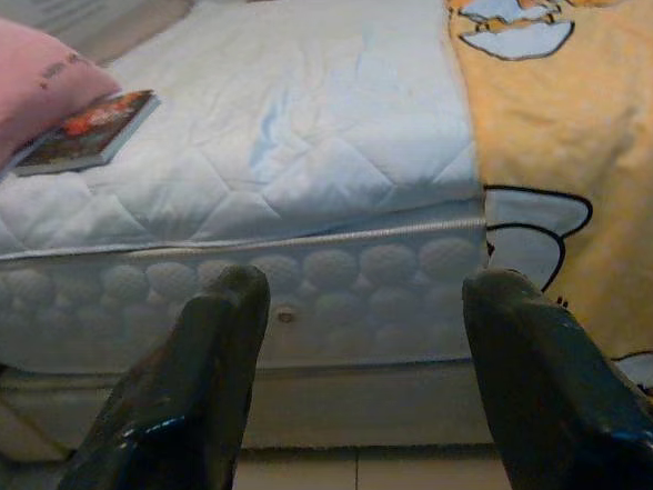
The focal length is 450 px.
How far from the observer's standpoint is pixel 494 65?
1.741 ft

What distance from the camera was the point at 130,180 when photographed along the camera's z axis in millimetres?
554

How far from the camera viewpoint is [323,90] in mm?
593

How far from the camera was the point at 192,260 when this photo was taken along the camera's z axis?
0.538 metres

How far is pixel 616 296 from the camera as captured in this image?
0.455 m

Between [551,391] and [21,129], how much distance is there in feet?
2.584

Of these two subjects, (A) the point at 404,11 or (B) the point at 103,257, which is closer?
(B) the point at 103,257

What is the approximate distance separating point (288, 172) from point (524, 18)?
1.410ft

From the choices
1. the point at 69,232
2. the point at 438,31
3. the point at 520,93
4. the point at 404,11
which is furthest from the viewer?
the point at 404,11

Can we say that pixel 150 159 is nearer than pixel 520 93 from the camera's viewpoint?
No

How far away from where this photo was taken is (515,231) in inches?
17.80

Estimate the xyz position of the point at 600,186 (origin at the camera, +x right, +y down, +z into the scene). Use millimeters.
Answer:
(259, -56, 425)

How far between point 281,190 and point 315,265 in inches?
3.47

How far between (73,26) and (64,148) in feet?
2.121

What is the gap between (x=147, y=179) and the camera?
21.58 inches

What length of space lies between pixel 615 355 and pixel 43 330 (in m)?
0.736

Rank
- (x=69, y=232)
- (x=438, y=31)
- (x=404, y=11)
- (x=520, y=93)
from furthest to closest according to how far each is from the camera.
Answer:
(x=404, y=11) > (x=438, y=31) > (x=69, y=232) > (x=520, y=93)

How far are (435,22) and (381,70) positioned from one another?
245mm

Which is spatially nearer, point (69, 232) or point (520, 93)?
point (520, 93)

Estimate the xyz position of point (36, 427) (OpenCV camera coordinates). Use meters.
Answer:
(-0.519, 0.326, 0.809)

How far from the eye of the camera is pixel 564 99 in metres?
0.454

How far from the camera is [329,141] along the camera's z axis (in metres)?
0.497

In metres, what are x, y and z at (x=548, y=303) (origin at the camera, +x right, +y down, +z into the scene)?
(0.038, 0.010, 0.077)
